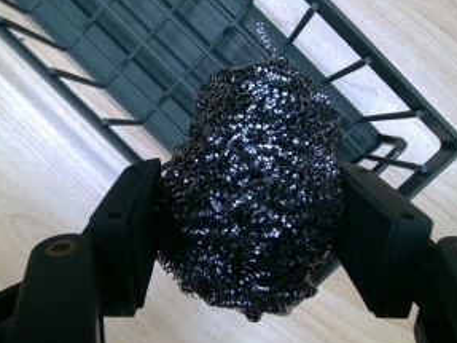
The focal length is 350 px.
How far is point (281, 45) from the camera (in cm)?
20.8
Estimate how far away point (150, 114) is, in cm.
21.1
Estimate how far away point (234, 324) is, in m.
0.245
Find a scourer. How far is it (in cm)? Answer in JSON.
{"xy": [250, 203], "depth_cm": 7.7}
